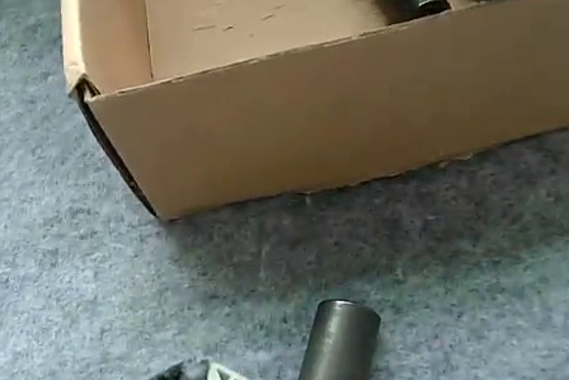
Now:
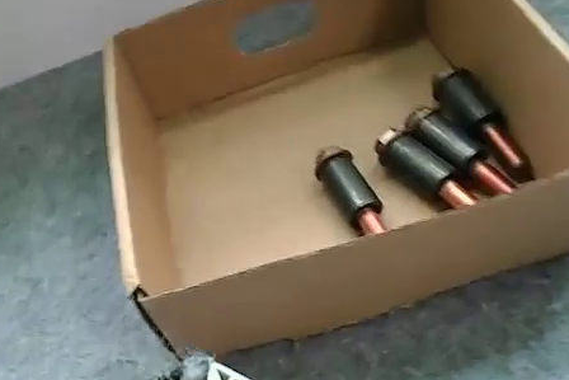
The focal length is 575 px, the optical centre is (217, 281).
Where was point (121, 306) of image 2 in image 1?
[79, 138]
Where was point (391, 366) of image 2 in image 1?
[440, 238]
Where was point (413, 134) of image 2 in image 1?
out of view
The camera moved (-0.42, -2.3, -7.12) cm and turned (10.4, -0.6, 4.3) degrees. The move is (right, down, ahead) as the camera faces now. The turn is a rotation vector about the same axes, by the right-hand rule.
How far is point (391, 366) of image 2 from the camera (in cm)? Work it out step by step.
In image 1: (440, 238)
Lens distortion: small
With the camera's turn undone = (440, 238) rotated by (-10.4, 0.6, -4.3) degrees = (447, 326)
Shift in x = 447 − 391 = 56 px
Pixels from centre = 447 − 217 = 230 px
Depth = (focal length × move right − pixels from centre × move ahead) ÷ shift = (575 × (-0.42) − 230 × (-7.12)) ÷ 56 = (-241.5 − (-1637.6)) ÷ 56 = 1396.1 ÷ 56 = 24.9 cm
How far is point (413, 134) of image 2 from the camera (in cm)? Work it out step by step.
In image 1: out of view, so can't triangulate
Estimated depth ≈ 30.8 cm
